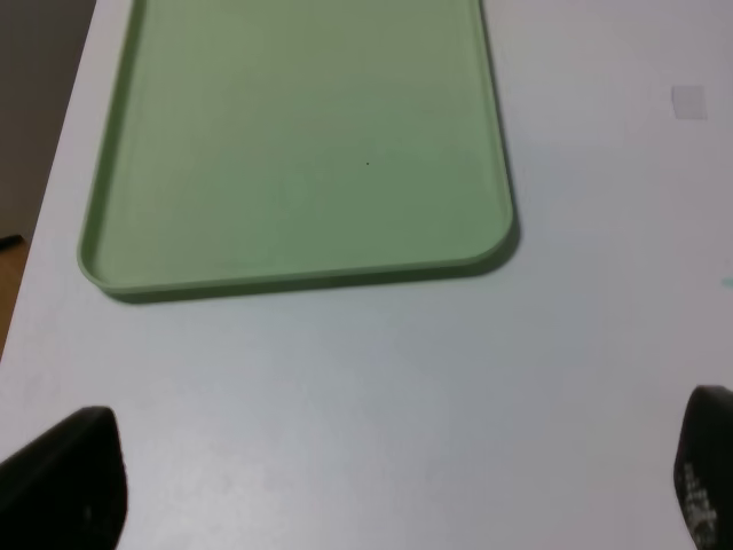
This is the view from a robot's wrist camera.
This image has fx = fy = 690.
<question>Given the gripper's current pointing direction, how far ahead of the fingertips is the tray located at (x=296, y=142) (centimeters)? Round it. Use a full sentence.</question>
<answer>The forward offset of the tray located at (x=296, y=142) from the gripper's fingertips along the gripper's axis is 35 cm.</answer>
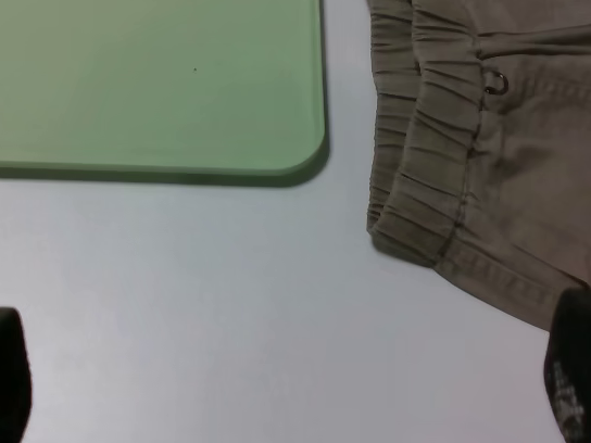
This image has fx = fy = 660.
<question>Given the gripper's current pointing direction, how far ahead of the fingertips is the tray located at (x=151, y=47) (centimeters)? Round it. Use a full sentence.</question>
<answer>The forward offset of the tray located at (x=151, y=47) from the gripper's fingertips along the gripper's axis is 35 cm.</answer>
